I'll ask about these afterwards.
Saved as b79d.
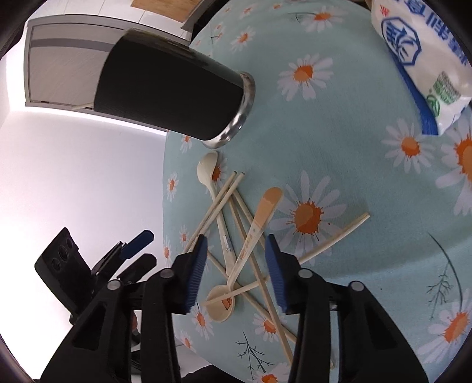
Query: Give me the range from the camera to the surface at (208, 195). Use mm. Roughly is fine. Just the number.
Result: 227
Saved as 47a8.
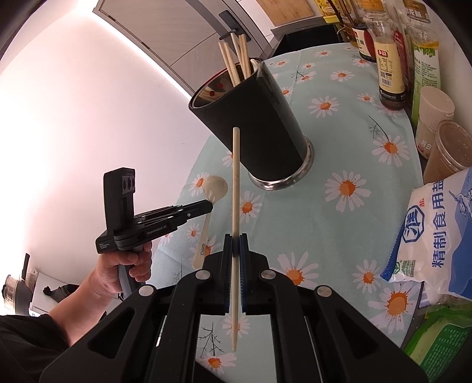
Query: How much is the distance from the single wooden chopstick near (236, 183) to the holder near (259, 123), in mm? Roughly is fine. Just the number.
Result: 90
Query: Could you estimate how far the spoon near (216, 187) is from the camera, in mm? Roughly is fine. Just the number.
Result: 281
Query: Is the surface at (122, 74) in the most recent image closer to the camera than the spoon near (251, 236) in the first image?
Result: No
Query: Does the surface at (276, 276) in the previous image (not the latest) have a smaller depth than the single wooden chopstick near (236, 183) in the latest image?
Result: Yes
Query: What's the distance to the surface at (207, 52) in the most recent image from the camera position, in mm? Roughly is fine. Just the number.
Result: 1017
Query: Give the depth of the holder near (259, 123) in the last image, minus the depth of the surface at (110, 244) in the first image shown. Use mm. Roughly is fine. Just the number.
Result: -901
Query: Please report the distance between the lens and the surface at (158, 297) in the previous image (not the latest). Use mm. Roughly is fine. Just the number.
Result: 61
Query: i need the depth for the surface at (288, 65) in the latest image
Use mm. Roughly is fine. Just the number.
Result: 439
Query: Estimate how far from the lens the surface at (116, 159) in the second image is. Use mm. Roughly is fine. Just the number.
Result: 1153
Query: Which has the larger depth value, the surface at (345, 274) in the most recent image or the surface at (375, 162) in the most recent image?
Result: surface at (375, 162) in the most recent image
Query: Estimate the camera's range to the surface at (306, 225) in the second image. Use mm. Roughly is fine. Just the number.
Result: 215
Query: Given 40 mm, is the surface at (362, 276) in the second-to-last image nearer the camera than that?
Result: No
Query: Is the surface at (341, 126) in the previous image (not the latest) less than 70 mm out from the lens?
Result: No
